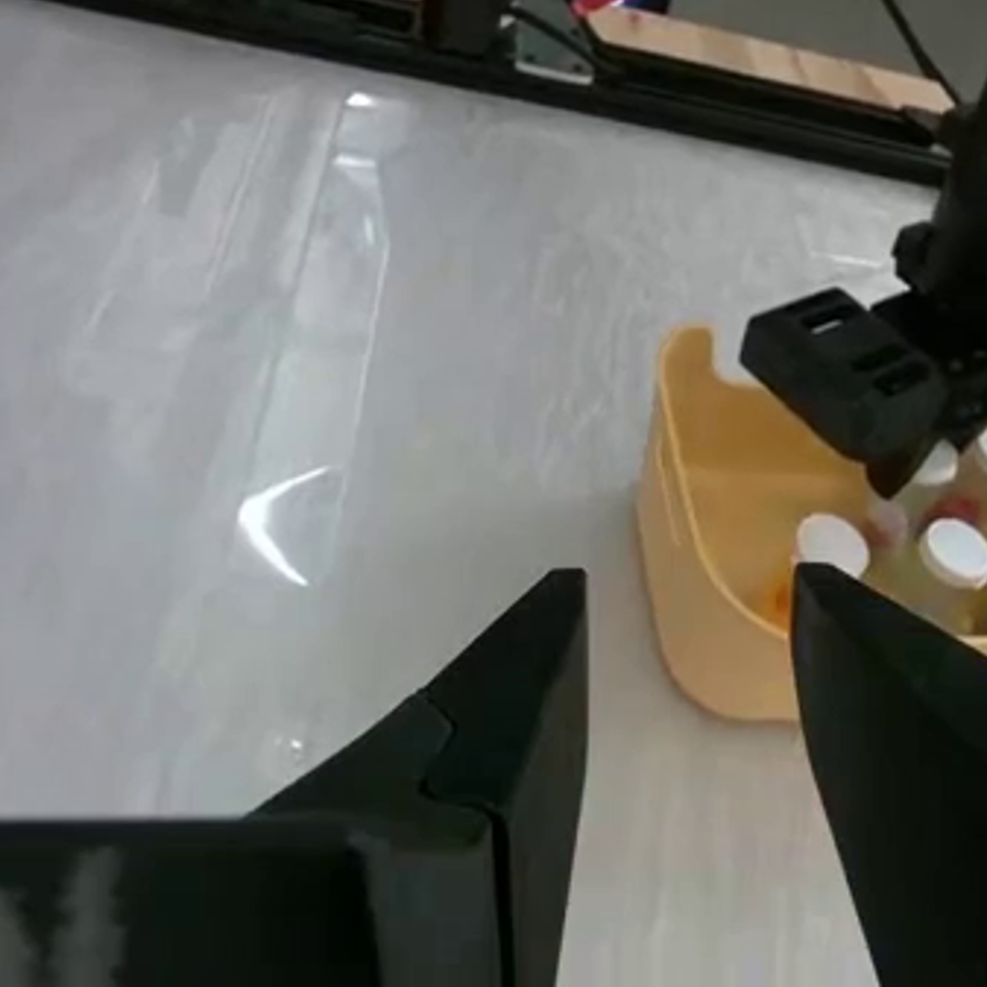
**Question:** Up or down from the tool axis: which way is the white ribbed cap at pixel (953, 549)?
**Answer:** It's down.

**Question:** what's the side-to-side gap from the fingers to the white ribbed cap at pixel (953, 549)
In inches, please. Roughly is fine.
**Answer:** 4 inches to the right.

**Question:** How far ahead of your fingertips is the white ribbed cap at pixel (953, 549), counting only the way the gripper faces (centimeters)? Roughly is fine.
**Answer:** I'd say 21 centimeters.

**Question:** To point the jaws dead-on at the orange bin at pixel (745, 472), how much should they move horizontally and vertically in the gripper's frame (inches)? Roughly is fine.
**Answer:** Go 2 inches to the right and 4 inches down.

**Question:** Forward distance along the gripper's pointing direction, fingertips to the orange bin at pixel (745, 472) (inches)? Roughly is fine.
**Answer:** Around 12 inches forward.

